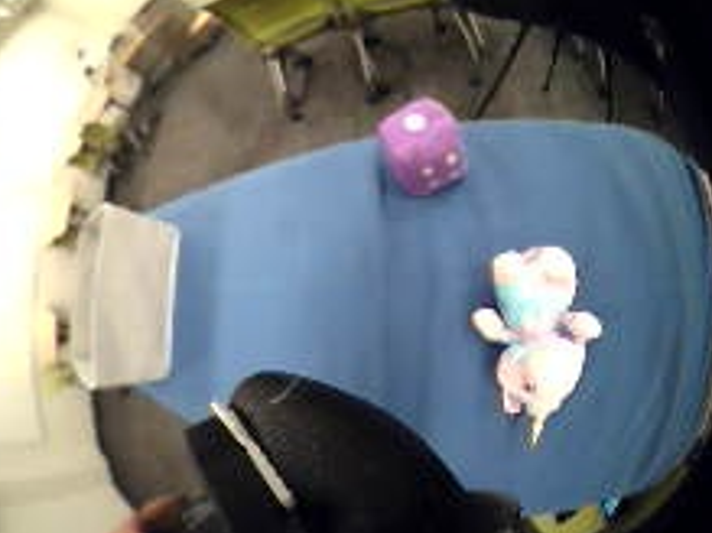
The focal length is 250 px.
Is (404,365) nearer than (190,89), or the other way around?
(404,365)

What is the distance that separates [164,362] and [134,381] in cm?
7.0

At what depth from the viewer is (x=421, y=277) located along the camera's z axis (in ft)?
0.921

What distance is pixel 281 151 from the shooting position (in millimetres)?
1278

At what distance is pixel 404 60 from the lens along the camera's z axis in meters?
1.146

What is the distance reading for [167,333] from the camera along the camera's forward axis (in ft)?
1.233

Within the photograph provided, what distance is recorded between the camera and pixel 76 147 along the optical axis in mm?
1437

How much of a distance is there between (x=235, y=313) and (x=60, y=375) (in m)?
2.687

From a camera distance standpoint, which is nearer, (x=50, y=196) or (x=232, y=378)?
(x=232, y=378)

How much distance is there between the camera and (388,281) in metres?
0.289

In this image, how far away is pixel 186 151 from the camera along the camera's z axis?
1.604 metres

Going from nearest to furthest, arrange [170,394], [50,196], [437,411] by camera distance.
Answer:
[437,411] < [170,394] < [50,196]

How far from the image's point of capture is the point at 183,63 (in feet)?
6.711

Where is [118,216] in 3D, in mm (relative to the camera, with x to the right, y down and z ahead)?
(-402, -91, 300)

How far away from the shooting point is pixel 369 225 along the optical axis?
304 millimetres

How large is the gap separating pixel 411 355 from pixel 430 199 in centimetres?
16.8

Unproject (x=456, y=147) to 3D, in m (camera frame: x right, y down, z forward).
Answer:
(0.104, -0.110, 0.237)

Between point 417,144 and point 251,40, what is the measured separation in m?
1.352

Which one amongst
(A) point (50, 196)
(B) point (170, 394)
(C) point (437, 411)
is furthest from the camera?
(A) point (50, 196)

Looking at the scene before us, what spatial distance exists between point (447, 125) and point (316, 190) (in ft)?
0.585

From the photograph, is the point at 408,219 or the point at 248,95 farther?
the point at 248,95

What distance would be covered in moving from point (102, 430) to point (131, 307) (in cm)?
295.9

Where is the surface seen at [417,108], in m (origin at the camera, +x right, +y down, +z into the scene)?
(0.070, -0.148, 0.229)
